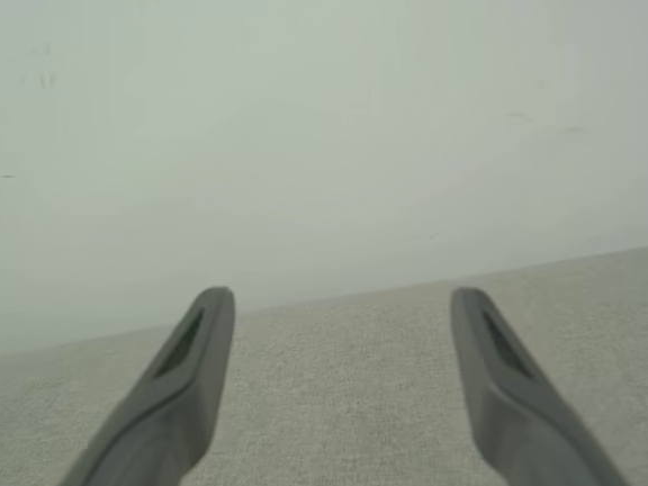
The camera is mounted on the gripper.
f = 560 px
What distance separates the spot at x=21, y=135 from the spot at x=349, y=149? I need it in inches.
Straight line: 15.4 in.

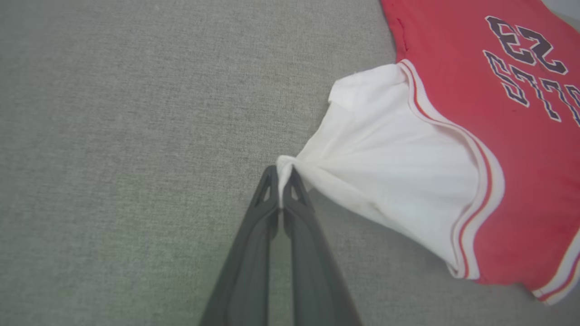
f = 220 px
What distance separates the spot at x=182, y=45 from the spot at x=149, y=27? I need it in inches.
Straight line: 1.4 in.

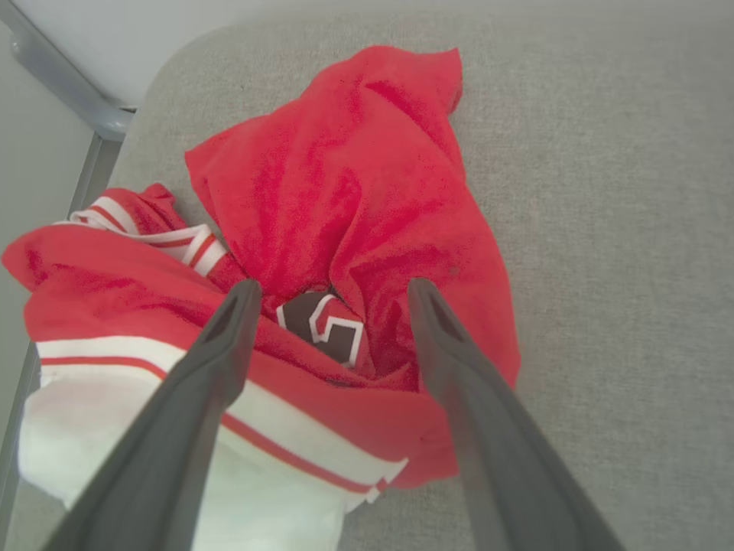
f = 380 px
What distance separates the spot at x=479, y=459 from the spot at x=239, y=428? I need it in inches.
Straight line: 3.0 in.

